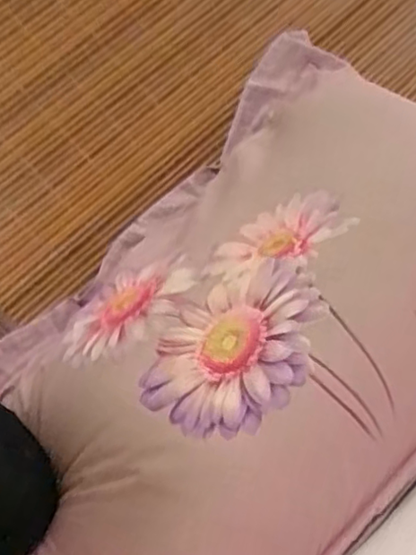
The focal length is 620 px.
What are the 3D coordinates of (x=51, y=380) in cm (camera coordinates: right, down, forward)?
(-15.7, 10.6, 62.8)

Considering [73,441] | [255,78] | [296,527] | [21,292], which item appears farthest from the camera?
[255,78]

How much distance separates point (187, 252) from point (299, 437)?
21.9 centimetres

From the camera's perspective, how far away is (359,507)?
1.748 ft

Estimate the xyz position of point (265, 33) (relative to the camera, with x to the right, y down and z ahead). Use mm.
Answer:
(75, -302, 853)

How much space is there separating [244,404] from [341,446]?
94 mm

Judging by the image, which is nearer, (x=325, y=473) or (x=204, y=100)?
(x=325, y=473)

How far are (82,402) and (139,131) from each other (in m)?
0.37

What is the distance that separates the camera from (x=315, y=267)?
1.906 feet

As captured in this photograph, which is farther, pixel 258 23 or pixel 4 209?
pixel 258 23

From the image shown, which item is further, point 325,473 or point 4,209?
point 4,209

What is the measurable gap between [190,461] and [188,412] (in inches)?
1.74

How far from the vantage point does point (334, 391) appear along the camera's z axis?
21.41 inches

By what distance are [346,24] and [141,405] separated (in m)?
0.75

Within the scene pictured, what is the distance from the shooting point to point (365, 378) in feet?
1.80

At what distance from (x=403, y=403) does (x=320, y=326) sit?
0.10 m

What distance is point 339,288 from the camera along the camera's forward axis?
572 millimetres

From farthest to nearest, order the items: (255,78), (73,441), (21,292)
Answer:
(255,78)
(21,292)
(73,441)

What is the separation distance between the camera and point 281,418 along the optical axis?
53.4 cm

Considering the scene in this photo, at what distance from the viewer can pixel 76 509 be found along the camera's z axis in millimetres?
545

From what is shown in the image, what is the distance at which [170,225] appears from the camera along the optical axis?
2.362ft

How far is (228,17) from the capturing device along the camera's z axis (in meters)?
0.88

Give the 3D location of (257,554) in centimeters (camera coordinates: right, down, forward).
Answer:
(4.2, 23.6, 49.9)
